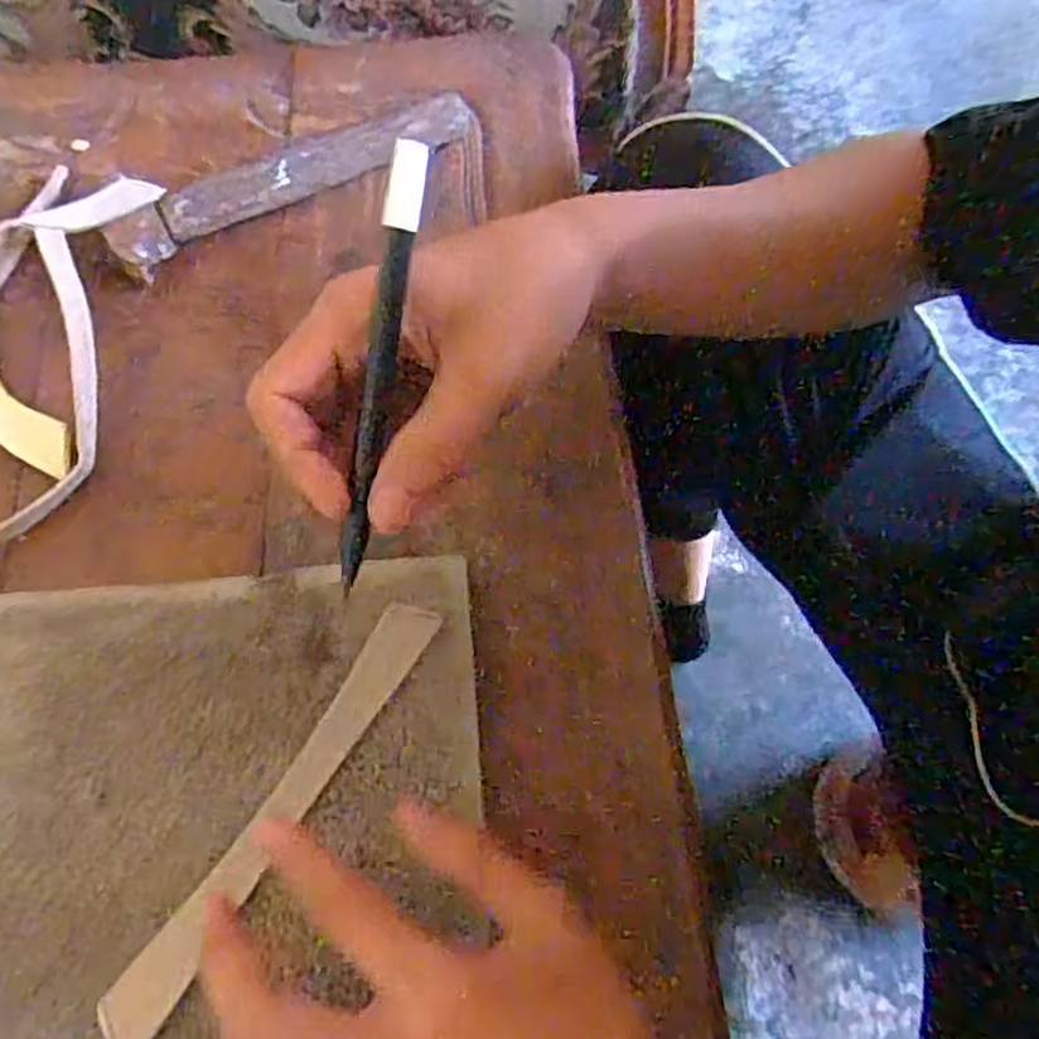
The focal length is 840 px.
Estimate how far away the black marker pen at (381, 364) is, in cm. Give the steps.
Edge pixels: (412, 139), (344, 585)
Physical size across the line of sight ≈ 13.6 cm
Size in pixels = √((412 − 344)² + (585 − 139)²) = 451 px
Distance from the camera = focal length × physical size / size in pixels = 840 × 13.6 / 451 = 25.3 cm
